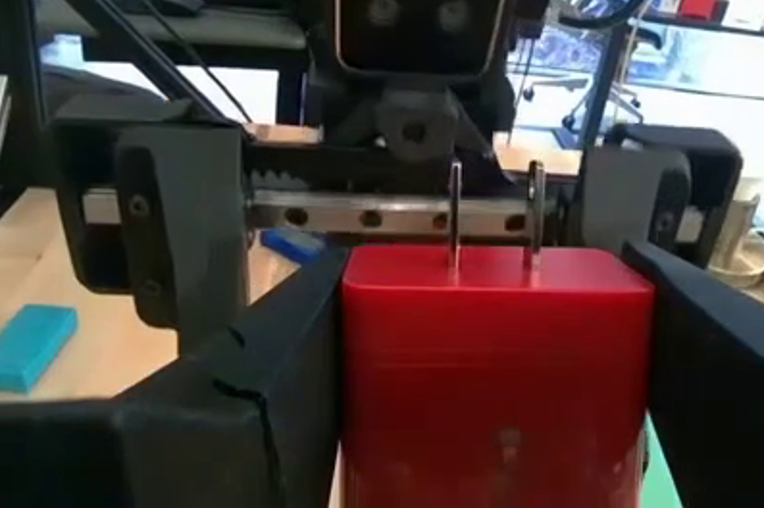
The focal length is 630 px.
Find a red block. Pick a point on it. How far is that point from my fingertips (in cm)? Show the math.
Where the fingertips would meet: pixel (499, 268), depth ≈ 10.9 cm
Red block: pixel (497, 353), depth ≈ 8.6 cm
Forward = object depth − fingertip depth = 8.6 − 10.9 = -2.3 cm
Right of the fingertips ≈ -0.3 cm
Down from the fingertips ≈ 0.8 cm
Straight-line distance = √(forward² + right² + down²) = √((-2.3)² + (-0.3)² + 0.8²) = 2.5 cm
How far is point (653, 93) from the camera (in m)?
3.226
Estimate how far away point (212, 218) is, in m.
0.138
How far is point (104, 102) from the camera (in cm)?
15.9
